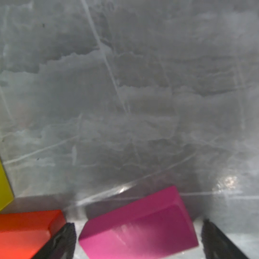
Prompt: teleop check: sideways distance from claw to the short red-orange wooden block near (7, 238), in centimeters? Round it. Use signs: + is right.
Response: -7

